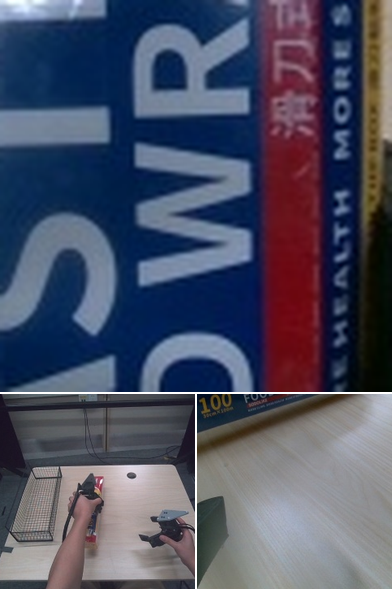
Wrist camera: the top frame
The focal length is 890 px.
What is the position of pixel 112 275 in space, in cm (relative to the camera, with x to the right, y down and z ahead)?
(-0.8, 0.7, 8.0)

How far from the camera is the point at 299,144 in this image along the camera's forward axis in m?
0.081

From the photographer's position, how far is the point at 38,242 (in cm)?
7.9

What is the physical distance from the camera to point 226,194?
0.264ft

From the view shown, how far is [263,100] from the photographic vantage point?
8.0 cm

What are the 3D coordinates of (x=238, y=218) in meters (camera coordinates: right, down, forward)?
(0.003, 0.002, 0.081)

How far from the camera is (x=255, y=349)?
8.3 cm

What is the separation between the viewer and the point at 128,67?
7.8cm

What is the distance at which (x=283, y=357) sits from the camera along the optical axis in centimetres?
8.3

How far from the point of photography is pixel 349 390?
86 millimetres

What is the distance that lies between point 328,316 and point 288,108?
19mm

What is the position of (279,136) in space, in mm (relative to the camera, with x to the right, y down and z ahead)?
(7, -5, 80)

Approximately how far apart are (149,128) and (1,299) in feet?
0.067

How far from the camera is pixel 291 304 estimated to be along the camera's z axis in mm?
83
